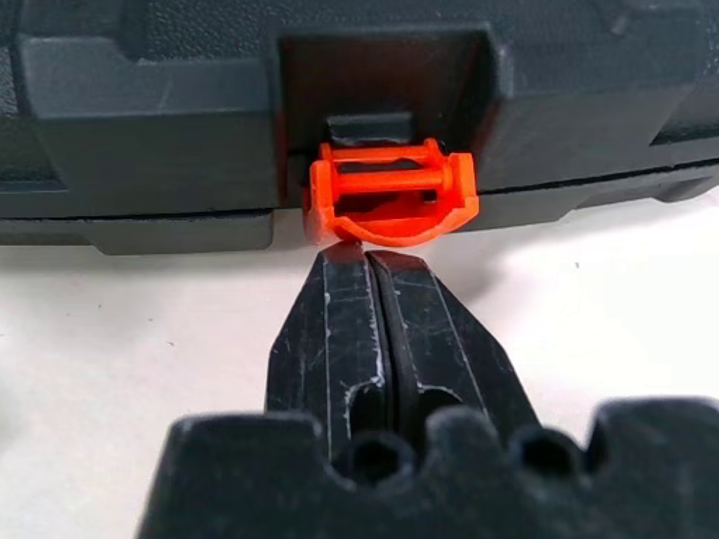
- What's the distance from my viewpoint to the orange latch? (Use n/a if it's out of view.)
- 10.6 centimeters.
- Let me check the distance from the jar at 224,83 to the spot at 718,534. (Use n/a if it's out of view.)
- n/a
